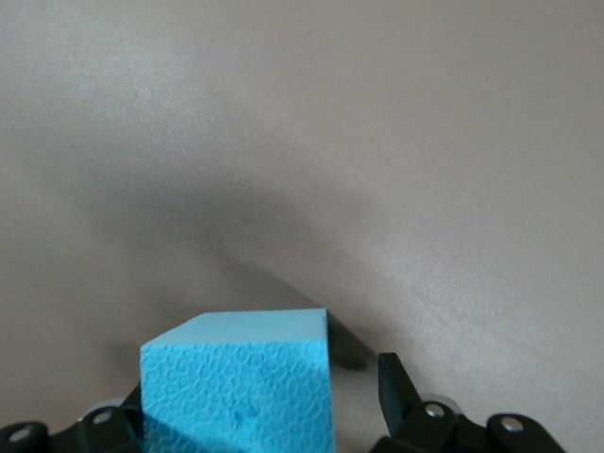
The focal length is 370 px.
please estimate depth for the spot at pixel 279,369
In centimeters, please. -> 10.6 cm
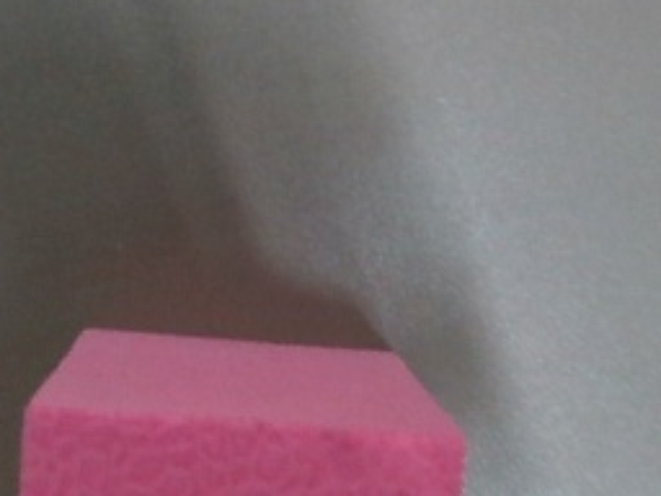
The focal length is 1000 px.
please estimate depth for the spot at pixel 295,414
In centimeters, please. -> 13.4 cm
